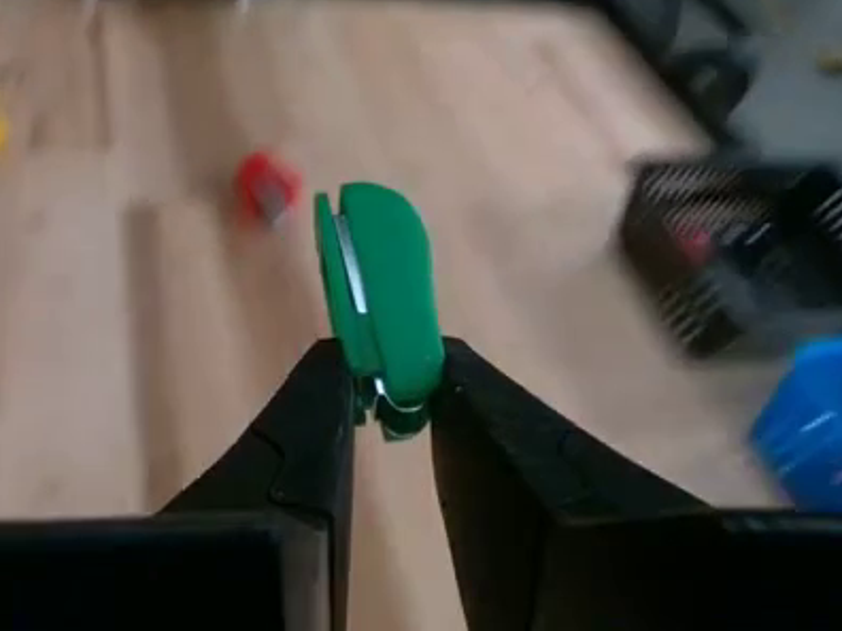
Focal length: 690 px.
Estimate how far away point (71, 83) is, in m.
0.396
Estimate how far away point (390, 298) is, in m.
0.101
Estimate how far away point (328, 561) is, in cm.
6.0
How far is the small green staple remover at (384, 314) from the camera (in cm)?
10.7
